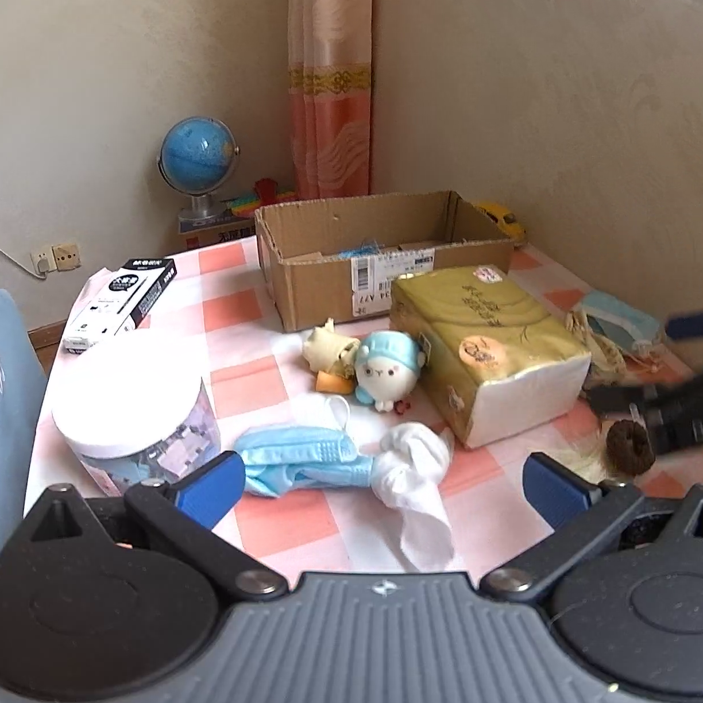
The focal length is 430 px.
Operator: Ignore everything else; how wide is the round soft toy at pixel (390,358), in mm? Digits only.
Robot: 44
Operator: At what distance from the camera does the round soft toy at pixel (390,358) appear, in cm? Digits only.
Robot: 28
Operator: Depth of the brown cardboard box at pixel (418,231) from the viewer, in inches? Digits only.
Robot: 19
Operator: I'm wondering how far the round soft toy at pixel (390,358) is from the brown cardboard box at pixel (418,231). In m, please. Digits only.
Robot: 0.26
